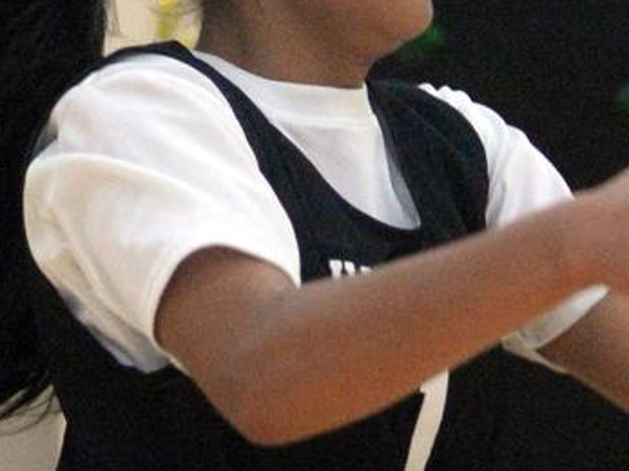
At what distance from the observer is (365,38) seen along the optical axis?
419 cm

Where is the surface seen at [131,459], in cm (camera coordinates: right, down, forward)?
(-15, 19, 399)

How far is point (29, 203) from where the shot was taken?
3.91 meters

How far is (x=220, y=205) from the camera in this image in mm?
3629

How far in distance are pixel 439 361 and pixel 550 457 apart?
22.4 ft

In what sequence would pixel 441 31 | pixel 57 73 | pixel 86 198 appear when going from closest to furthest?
pixel 86 198 < pixel 57 73 < pixel 441 31

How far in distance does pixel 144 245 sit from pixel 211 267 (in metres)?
0.08

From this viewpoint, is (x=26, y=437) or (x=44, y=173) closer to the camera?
(x=44, y=173)

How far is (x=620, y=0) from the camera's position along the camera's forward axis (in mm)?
10046

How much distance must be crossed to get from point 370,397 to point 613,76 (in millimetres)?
6747

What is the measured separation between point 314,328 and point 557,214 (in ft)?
0.81

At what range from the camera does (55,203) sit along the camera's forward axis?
380 cm

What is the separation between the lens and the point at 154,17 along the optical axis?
1022 centimetres

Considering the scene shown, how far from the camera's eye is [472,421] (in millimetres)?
4388

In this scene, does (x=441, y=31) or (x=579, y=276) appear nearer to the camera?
(x=579, y=276)

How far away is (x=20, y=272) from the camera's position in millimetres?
4659

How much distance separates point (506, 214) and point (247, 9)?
360mm

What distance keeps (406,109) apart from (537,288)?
129 cm

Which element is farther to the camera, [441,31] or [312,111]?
[441,31]

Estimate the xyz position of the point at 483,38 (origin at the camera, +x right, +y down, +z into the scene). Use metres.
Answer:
(0.36, -0.42, 10.09)

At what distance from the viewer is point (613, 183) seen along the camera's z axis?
126 inches

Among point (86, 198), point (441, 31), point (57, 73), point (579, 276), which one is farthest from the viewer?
point (441, 31)

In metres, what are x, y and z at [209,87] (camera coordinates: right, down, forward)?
(-0.09, -0.12, 3.94)
